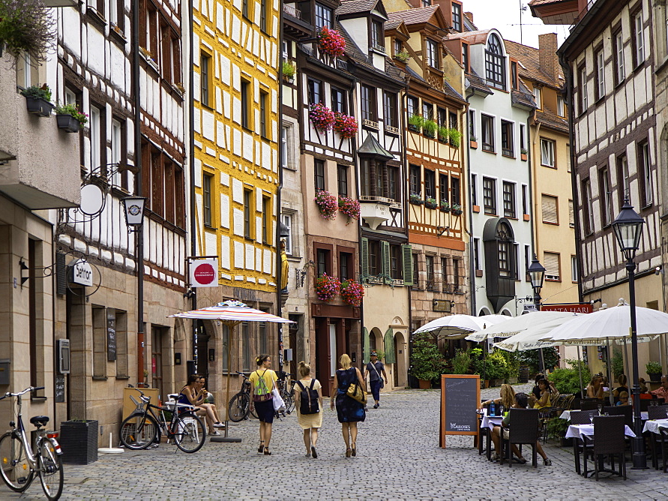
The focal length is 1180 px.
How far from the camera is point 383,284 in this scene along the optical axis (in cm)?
4312

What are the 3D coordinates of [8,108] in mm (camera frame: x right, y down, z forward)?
(-3293, -1438, 11972)

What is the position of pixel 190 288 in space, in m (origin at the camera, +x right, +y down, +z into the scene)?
(-3.22, 0.85, 26.47)

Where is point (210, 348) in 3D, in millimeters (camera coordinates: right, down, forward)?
(-2991, 2366, 28597)

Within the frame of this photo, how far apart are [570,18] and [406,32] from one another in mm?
15587

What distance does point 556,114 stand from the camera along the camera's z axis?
2303 inches

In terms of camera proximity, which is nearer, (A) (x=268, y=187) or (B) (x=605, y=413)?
(B) (x=605, y=413)

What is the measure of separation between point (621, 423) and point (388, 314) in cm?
2963

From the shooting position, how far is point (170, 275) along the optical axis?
24613mm

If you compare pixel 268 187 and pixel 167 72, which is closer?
pixel 167 72

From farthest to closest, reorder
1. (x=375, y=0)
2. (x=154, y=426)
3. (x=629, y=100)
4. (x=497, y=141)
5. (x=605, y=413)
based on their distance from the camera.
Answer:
(x=497, y=141)
(x=375, y=0)
(x=629, y=100)
(x=154, y=426)
(x=605, y=413)

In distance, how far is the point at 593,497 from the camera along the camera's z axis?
1239 cm

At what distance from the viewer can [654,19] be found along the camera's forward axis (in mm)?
22619

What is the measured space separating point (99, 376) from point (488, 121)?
119 ft

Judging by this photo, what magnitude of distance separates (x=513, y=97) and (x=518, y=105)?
41 centimetres

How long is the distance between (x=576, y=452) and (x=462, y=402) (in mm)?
4238

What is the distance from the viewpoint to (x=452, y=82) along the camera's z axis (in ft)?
166

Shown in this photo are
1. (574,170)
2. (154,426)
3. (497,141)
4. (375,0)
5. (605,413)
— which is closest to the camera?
(605,413)

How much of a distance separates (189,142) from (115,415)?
9.47 meters

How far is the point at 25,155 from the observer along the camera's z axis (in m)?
12.8

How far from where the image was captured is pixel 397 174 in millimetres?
44310

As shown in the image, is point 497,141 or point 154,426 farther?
point 497,141

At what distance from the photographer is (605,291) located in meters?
27.3
